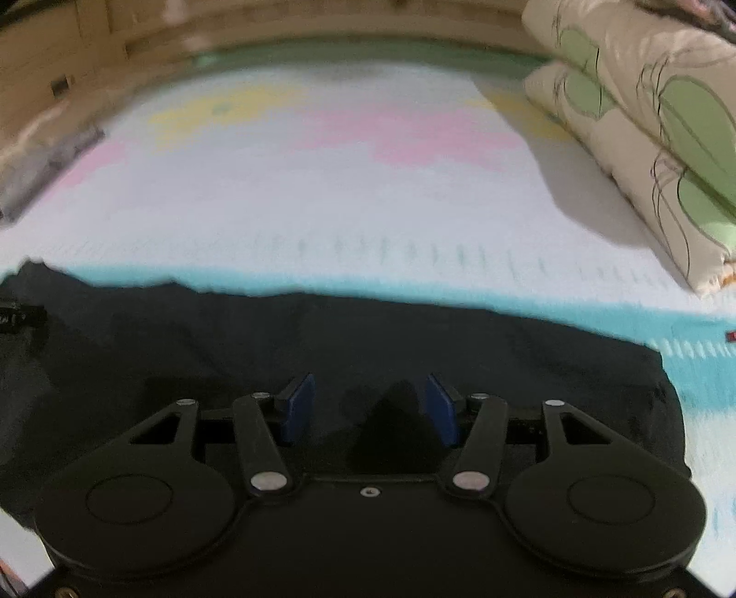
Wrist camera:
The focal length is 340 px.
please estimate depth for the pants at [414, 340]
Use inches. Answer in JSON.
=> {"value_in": 8.2}
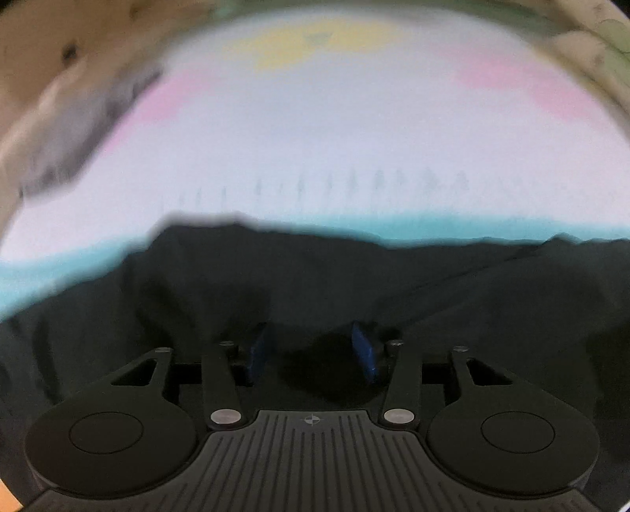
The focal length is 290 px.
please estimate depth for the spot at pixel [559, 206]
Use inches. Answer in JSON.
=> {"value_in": 7.5}
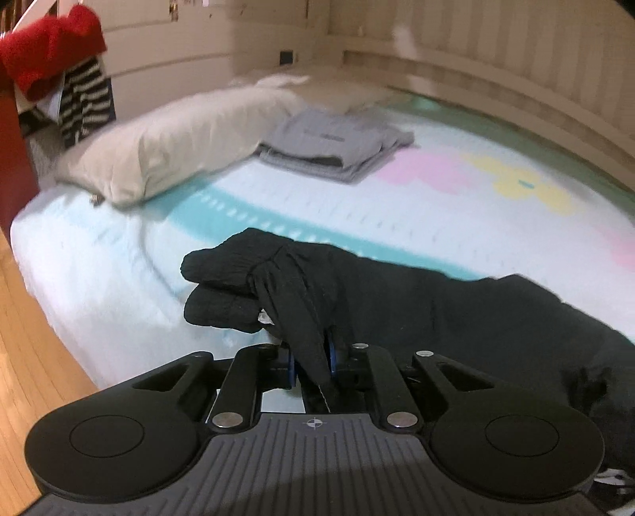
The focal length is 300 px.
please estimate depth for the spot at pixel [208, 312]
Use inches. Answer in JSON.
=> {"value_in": 6.1}
